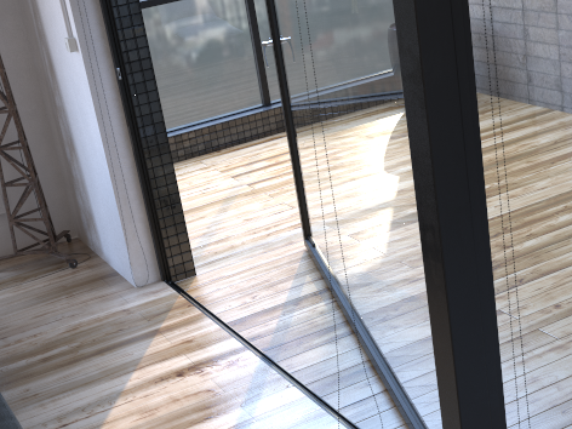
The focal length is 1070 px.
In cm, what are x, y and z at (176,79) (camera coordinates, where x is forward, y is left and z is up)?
(726, 73, 90)

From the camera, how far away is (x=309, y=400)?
387cm

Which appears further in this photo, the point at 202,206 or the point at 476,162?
the point at 202,206

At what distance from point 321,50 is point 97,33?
1328 millimetres

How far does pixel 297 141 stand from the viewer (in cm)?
502

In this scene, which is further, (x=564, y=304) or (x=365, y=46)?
(x=365, y=46)

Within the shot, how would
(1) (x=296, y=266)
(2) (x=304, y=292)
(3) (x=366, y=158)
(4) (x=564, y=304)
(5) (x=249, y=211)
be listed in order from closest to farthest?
(4) (x=564, y=304) < (3) (x=366, y=158) < (2) (x=304, y=292) < (1) (x=296, y=266) < (5) (x=249, y=211)

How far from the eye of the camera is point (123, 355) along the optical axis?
4.48m

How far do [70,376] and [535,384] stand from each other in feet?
6.91

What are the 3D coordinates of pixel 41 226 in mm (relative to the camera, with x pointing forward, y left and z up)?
(5921, 1333, -65)

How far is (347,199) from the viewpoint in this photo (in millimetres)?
4016

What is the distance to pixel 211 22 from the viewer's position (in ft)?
23.9

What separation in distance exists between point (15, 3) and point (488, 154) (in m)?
3.56

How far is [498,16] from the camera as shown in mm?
2643

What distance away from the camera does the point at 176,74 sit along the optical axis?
7.26 meters

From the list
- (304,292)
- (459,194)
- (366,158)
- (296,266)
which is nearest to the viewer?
(459,194)

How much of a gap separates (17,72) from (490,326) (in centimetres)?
360

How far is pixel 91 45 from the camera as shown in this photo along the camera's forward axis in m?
4.81

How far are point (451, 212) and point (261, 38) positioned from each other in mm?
4988

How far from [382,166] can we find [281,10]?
1.59 meters

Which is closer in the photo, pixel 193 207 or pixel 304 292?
pixel 304 292

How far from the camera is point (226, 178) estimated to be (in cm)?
675

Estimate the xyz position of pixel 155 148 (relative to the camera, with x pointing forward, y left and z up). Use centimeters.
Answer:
(505, 61, 31)
